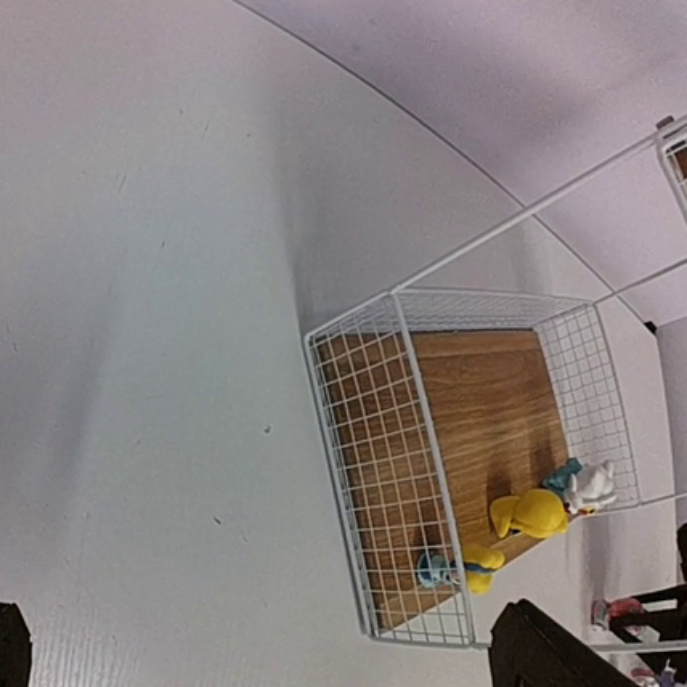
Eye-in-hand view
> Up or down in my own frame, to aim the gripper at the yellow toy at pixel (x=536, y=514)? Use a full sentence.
In the gripper's frame, the vertical direction toward the yellow toy at pixel (x=536, y=514) is down.
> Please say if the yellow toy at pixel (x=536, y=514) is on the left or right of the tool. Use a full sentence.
Relative to the end effector, the yellow toy at pixel (x=536, y=514) falls on the right.
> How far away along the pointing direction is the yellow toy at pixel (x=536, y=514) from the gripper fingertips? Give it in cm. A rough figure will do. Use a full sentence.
The approach-axis offset between the TCP and the yellow toy at pixel (x=536, y=514) is 21 cm.
